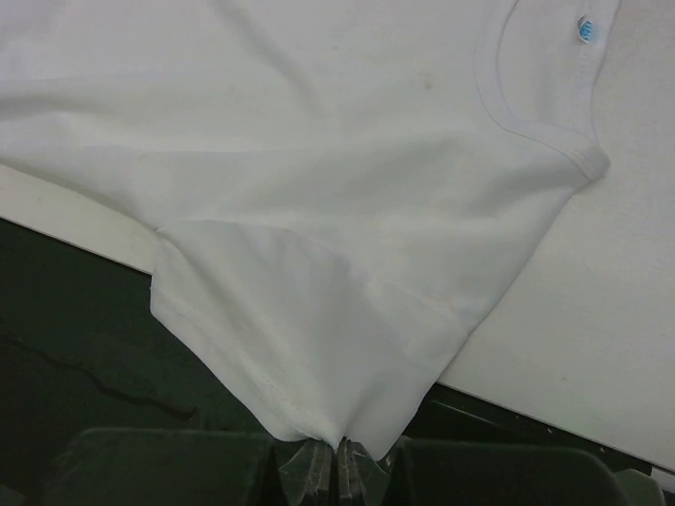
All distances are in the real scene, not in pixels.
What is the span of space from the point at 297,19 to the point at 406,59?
6.4 cm

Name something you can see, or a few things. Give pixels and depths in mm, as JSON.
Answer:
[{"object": "small blue tag", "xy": [585, 27], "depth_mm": 222}]

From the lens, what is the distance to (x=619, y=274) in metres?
0.227

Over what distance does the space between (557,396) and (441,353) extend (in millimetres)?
72

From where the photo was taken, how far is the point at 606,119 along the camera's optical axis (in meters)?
0.224

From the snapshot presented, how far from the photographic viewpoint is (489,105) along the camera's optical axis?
0.224 meters

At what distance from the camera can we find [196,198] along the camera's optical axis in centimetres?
22.5

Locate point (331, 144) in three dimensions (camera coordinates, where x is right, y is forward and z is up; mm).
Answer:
(-2, 225, 58)

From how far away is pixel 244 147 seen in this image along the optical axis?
23.1 cm

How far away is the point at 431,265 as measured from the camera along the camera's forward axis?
0.212 meters

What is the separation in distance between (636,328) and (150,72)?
1.004 feet

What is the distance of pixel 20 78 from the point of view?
0.764ft

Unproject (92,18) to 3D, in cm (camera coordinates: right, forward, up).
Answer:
(-13.7, 23.1, 13.1)

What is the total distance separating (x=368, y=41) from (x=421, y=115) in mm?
50

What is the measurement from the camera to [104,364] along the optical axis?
0.766ft
